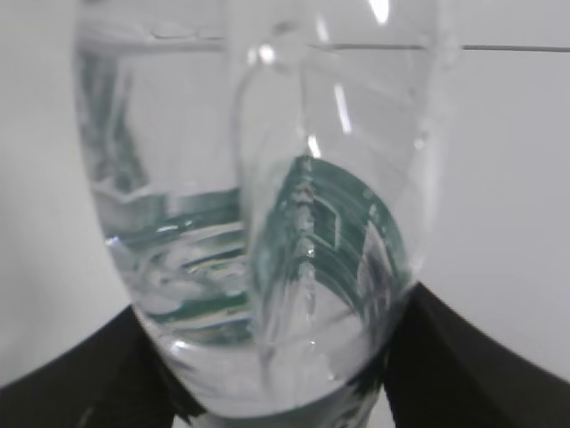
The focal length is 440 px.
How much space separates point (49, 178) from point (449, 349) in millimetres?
215

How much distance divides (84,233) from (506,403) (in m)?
0.25

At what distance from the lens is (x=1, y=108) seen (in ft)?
0.63

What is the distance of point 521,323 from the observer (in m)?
0.27

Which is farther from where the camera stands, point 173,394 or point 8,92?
point 8,92

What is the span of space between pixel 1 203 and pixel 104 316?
4.58 inches

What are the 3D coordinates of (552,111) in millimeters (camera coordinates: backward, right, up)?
(-278, 167, 55)

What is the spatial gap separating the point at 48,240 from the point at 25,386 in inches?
7.05

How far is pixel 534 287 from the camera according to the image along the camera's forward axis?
27.3cm

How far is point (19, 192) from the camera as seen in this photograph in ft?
0.67

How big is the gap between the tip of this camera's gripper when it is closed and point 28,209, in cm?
15.4

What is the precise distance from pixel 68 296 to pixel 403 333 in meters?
0.21

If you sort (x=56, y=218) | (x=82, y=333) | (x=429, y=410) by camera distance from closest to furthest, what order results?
(x=429, y=410) → (x=56, y=218) → (x=82, y=333)

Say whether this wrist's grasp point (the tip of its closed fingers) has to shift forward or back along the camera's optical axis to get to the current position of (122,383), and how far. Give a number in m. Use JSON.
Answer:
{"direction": "back", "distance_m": 0.053}

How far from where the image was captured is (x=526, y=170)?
277mm

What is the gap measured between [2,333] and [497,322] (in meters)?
0.27

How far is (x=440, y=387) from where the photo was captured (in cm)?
7.0

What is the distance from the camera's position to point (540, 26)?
0.28m

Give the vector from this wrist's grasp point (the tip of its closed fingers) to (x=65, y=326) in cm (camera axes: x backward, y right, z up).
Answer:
(-12.1, -12.0, -4.5)

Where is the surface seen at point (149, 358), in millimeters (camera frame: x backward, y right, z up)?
(-78, -24, -28)

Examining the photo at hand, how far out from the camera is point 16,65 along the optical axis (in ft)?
0.66

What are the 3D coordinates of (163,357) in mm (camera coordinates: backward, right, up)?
(-85, -24, -31)

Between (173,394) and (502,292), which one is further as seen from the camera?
(502,292)

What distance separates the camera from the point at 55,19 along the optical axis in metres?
0.23

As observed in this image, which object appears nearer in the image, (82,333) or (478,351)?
(478,351)

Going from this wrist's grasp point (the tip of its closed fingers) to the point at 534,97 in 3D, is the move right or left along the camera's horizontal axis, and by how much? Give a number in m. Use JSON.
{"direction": "right", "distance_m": 0.159}

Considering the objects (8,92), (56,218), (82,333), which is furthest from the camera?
(82,333)
